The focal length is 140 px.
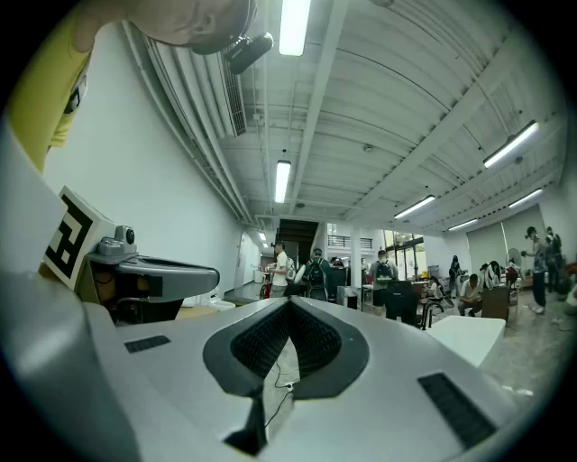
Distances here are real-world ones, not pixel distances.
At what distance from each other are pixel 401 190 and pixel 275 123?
2879mm

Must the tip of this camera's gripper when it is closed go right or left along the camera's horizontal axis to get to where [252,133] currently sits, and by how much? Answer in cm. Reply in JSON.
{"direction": "left", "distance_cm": 49.6}

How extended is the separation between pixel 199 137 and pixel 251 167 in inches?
41.83

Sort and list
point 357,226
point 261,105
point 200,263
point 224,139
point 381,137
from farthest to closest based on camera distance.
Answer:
point 357,226, point 200,263, point 224,139, point 381,137, point 261,105

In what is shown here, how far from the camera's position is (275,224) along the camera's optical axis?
170.17 inches

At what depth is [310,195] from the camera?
3.10 meters

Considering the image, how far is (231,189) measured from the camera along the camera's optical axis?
2528 millimetres

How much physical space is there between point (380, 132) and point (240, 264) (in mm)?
4729

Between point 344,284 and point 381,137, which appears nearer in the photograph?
point 381,137

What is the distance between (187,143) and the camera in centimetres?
137.7

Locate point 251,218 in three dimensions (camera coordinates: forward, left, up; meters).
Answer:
(3.877, 1.098, 0.321)

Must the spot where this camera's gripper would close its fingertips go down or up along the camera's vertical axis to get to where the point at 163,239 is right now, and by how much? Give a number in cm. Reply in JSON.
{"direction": "down", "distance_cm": 6.6}

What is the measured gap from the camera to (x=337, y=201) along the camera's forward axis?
3.28m

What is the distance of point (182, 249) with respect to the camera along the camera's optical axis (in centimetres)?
168.7

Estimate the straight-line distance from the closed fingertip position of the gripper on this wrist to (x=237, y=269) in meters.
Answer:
4.62

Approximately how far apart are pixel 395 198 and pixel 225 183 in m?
3.73

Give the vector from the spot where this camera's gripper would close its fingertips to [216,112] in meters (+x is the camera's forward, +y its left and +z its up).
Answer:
(1.015, 0.799, 1.354)

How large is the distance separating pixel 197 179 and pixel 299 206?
199.8cm

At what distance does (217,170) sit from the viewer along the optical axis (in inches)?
75.45

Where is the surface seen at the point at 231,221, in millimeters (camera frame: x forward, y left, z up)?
(3602, 1620, 231)

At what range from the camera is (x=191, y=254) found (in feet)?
6.27

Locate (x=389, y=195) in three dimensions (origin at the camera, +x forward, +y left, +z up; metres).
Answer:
(2.706, -2.303, 0.800)

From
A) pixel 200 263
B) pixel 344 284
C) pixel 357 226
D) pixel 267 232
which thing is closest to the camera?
pixel 200 263

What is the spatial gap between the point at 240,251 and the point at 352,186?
374.5 cm

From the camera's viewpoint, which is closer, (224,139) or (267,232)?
(224,139)

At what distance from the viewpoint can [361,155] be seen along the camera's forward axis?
1823mm

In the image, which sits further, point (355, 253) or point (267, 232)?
point (267, 232)
